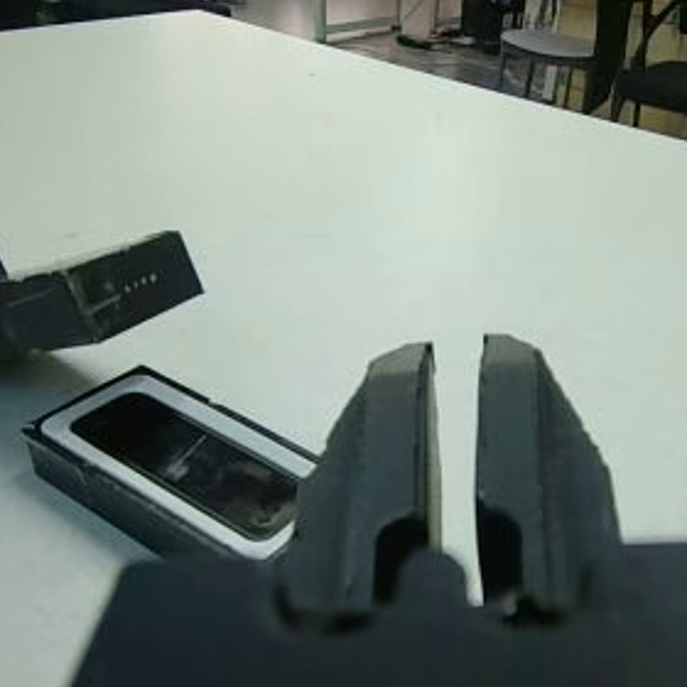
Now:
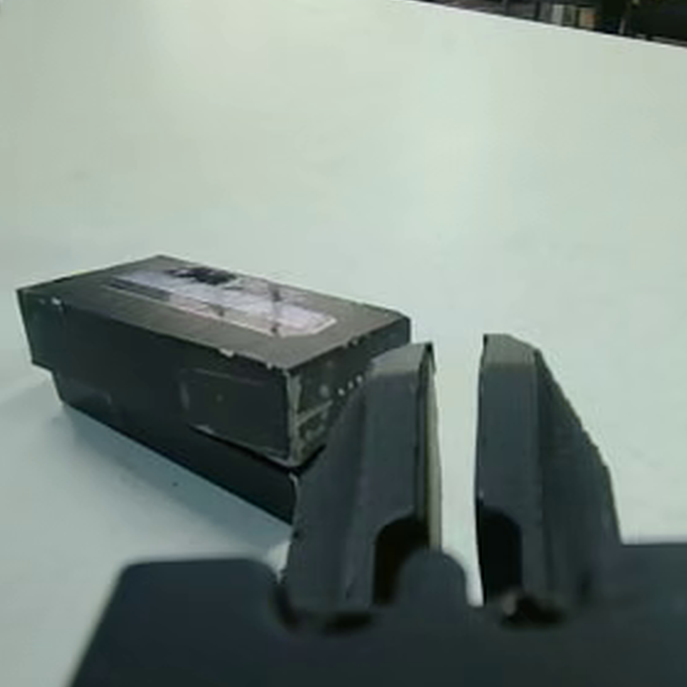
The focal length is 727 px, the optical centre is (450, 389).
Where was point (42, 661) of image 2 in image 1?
out of view
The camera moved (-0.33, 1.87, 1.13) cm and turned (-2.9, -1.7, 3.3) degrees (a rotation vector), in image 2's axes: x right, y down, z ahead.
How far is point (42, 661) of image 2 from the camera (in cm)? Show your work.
Match in image 1: out of view, so can't triangulate
Estimated depth ~ 17.3 cm
